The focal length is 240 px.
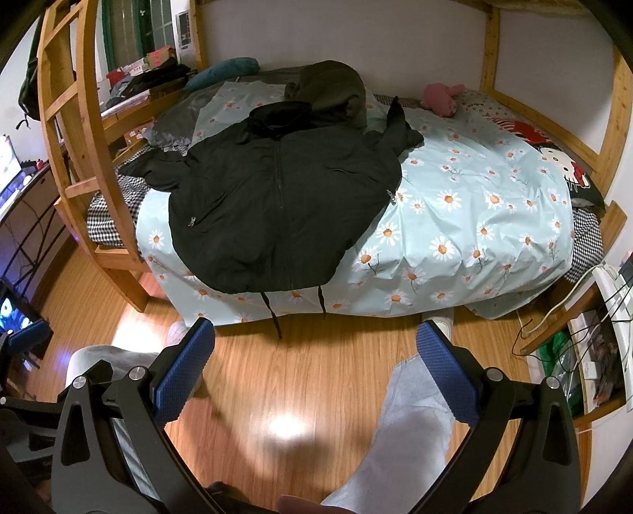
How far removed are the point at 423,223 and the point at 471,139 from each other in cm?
75.1

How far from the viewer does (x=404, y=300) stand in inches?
28.42

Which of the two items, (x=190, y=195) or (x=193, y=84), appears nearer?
(x=190, y=195)

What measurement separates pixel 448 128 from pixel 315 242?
41.94 inches

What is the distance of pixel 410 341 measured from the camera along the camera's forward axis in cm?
92.2

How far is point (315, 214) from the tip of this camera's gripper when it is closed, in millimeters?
444

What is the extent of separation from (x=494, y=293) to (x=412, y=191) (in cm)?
46.7

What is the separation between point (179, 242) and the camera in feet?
1.885

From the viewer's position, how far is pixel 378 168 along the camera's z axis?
2.101ft

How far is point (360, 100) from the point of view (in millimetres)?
774

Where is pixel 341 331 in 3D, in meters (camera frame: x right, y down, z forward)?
(0.106, 0.317, 0.977)

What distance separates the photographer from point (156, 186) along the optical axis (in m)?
0.669

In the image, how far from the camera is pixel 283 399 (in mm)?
792

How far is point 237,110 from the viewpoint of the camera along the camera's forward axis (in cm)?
94.4

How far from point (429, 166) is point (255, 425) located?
3.630 ft

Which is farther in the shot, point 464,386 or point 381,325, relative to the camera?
point 381,325

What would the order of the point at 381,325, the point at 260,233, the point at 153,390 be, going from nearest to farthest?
the point at 153,390 < the point at 260,233 < the point at 381,325

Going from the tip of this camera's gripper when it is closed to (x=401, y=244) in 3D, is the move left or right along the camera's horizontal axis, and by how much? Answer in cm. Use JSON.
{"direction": "right", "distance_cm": 21.9}

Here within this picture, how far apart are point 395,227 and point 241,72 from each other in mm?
1357

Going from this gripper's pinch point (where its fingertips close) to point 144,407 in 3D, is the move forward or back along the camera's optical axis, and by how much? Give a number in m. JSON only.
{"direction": "back", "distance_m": 0.075}

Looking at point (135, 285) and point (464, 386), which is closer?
point (464, 386)

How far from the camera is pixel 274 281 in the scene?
0.549m

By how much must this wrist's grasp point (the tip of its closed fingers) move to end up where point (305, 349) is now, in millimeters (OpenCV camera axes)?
(-42, 344, 802)

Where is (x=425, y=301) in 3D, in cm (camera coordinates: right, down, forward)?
(35.5, 14.9, 72.3)

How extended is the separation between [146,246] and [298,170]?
20.85 inches

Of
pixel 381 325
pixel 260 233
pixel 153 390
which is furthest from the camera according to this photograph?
pixel 381 325

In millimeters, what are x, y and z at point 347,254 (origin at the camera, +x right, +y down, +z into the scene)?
(78, -1, 601)
